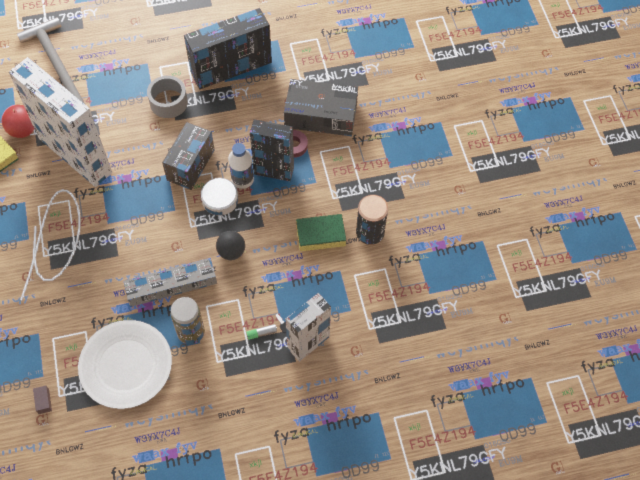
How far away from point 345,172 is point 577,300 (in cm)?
61.1

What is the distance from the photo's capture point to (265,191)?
221.1 centimetres

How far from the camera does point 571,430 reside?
195.3 centimetres

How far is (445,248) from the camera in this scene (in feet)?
7.041

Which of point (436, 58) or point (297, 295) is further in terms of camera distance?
point (436, 58)

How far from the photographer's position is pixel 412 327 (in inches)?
80.94

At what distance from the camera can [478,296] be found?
2.092 meters

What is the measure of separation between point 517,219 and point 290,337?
2.053 ft

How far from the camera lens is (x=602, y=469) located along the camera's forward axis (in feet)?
6.286

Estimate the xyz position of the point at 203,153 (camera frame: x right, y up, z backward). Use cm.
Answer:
(-27.3, 20.3, -219.3)

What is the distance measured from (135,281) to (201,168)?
0.331 metres

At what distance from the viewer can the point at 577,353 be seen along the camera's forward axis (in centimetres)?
203.2

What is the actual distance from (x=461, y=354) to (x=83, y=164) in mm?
952

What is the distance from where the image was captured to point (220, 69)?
7.589 feet

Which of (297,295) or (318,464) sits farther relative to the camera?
(297,295)

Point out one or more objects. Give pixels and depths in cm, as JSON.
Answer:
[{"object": "plate", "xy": [124, 364], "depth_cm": 200.6}, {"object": "box", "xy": [170, 282], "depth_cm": 205.7}]

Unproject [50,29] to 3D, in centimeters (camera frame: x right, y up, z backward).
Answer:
(-69.4, 54.2, -240.9)

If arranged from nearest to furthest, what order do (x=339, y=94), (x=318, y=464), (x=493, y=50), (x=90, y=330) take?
(x=318, y=464)
(x=90, y=330)
(x=339, y=94)
(x=493, y=50)
